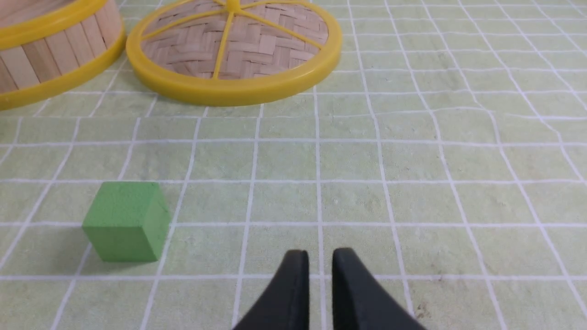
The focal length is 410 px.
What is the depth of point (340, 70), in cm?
41.0
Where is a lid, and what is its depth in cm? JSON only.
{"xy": [234, 45], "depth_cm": 38.7}
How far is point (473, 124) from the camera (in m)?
0.345
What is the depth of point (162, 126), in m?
0.336
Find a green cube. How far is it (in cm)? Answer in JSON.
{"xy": [125, 221], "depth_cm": 22.8}
